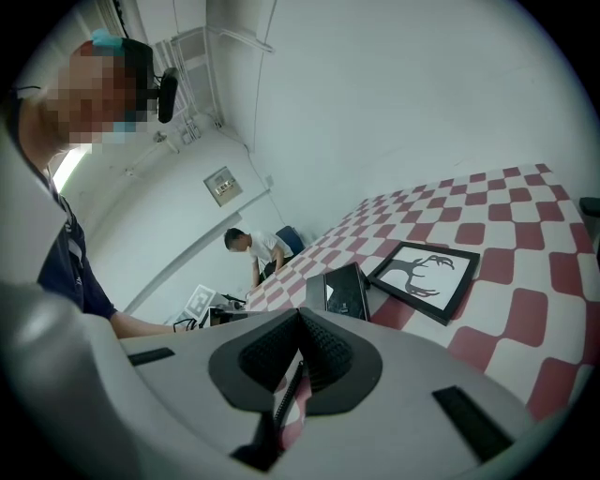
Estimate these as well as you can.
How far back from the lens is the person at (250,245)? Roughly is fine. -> 153 cm
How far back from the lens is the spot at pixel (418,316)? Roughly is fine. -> 17 cm
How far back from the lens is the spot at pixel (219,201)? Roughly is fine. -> 215 cm
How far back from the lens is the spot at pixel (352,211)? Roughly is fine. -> 90 cm
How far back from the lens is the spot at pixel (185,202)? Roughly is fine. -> 195 cm
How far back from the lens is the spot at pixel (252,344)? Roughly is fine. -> 6 cm
